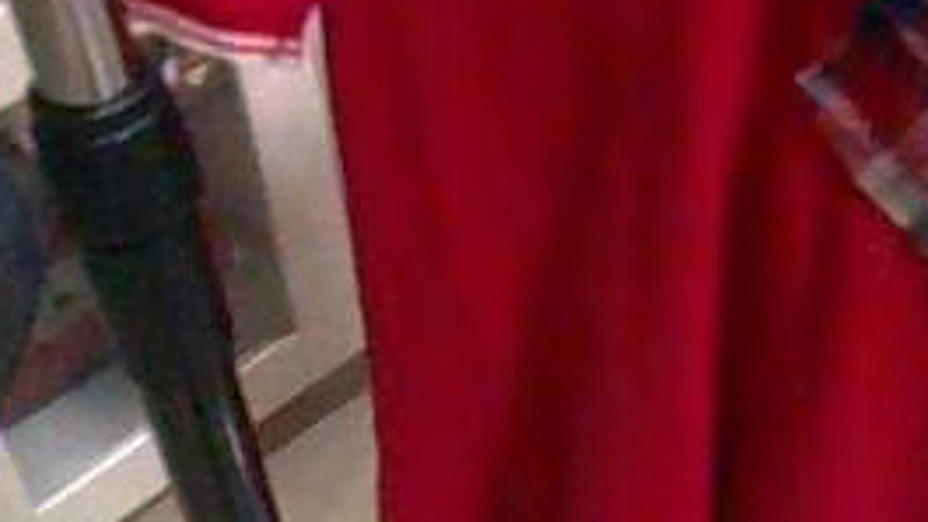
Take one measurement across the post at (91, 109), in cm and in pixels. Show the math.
Physical size ≈ 2.6 cm
Edges: (35, 128), (161, 87)
Size in the image = √((161 − 35)² + (128 − 87)²) = 133 px
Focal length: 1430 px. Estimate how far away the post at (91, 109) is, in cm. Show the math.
Depth = focal length × physical size / size in the image = 1430 × 2.6 / 133 = 28.0 cm
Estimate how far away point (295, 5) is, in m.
0.515
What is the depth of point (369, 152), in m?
0.552
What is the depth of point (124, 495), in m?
1.049
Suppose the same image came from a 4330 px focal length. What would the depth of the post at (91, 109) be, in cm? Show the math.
Depth = focal length × physical size / size in the image = 4330 × 2.6 / 133 = 84.6 cm
